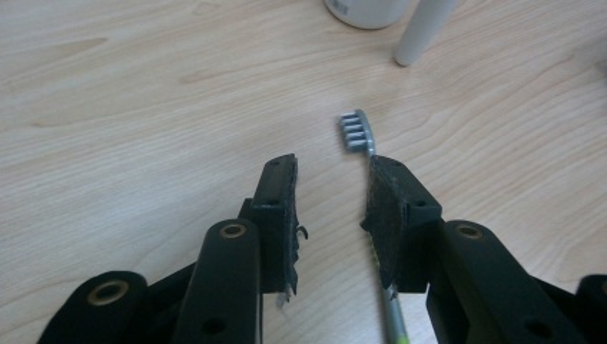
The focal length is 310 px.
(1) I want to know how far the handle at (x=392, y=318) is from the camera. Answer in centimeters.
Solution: 16.6 centimeters.
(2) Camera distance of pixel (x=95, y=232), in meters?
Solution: 0.171 meters.
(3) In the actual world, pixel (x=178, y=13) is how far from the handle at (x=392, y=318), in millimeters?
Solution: 252 millimeters.
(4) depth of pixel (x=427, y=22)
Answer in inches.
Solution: 7.7 inches.
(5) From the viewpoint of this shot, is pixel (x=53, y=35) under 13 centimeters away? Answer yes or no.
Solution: No.
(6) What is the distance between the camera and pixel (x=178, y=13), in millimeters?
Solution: 232 millimeters.
